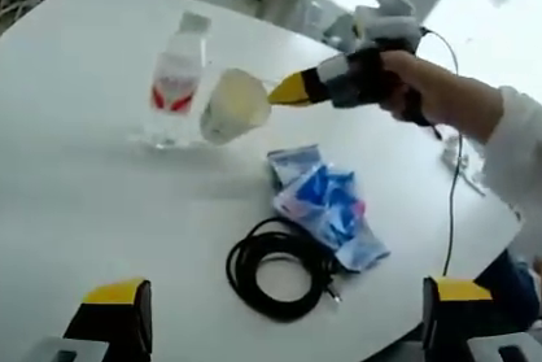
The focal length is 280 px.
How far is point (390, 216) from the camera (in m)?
0.476
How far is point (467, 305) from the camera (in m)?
0.074
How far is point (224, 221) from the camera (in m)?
0.306
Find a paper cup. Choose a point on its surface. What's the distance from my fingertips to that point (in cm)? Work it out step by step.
Where the fingertips would meet: at (271, 272), depth ≈ 12.4 cm
Paper cup: at (239, 108), depth ≈ 29.5 cm
Forward = object depth - fingertip depth = 29.5 - 12.4 = 17.1 cm
Right of the fingertips ≈ -3.9 cm
Down from the fingertips ≈ -11.4 cm
Straight-line distance = √(forward² + right² + down²) = √(17.1² + (-3.9)² + (-11.4)²) = 20.9 cm
